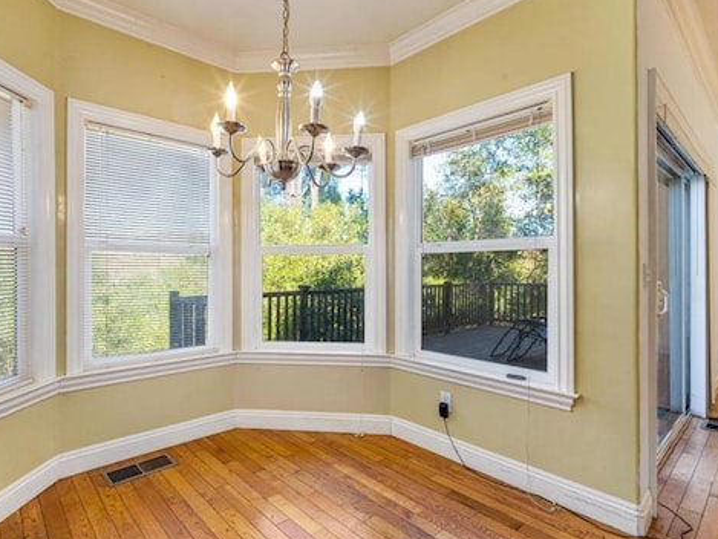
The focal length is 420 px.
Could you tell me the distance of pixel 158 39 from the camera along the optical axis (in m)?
2.58

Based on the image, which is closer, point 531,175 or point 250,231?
point 531,175

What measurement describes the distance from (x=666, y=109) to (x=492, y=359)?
1687 millimetres

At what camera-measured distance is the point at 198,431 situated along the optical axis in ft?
9.12

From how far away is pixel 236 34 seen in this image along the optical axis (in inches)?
106

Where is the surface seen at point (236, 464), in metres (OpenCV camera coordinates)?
(-0.75, 1.18, 2.45)

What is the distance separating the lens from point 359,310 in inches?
119

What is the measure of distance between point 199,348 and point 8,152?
5.18 feet

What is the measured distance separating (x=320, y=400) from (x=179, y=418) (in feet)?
3.18

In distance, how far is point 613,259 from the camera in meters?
2.04

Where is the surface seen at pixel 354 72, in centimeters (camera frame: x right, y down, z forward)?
(-5, -140, 297)

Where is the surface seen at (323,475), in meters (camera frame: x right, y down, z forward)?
(-0.21, 1.18, 2.37)

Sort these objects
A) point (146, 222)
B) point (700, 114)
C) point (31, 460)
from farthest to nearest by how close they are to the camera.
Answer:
point (700, 114), point (146, 222), point (31, 460)

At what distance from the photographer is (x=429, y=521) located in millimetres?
1986

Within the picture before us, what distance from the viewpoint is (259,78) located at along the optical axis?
9.72 ft

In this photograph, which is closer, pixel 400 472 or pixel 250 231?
pixel 400 472

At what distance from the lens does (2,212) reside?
192cm

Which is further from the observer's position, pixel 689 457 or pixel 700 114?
pixel 700 114

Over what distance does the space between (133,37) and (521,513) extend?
3.45 metres

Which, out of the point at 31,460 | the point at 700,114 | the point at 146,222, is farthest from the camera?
the point at 700,114

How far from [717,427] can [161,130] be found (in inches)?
179

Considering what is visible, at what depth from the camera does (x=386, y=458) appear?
2.62m

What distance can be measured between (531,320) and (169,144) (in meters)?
2.48
